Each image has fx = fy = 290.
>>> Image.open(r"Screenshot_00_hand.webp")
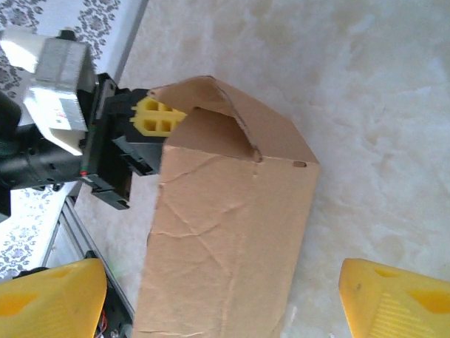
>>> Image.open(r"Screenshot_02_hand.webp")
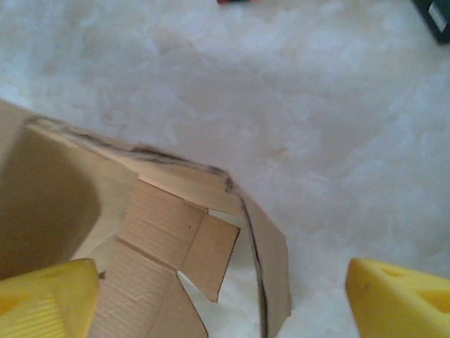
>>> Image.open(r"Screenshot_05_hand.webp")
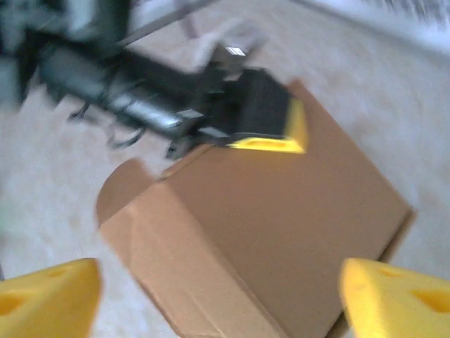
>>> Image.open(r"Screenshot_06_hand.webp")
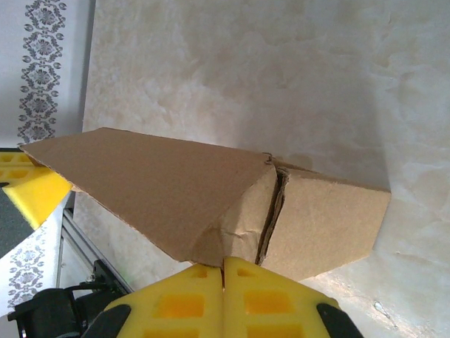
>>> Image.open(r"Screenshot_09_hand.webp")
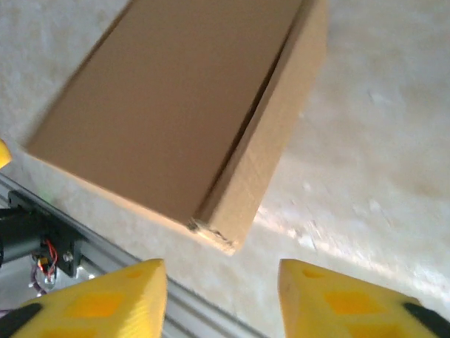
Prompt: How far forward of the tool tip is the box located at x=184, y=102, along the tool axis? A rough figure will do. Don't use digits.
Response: eighty-four millimetres

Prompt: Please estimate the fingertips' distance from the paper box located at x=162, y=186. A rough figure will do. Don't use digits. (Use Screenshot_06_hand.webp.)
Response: thirty-six millimetres

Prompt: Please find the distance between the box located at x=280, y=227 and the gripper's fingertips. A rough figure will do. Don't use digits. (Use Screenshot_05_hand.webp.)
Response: one hundred sixteen millimetres

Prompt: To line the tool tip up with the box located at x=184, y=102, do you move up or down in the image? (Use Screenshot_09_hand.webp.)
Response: up

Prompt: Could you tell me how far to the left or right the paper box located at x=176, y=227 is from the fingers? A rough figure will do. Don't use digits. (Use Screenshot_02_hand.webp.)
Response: thirty-two millimetres to the left

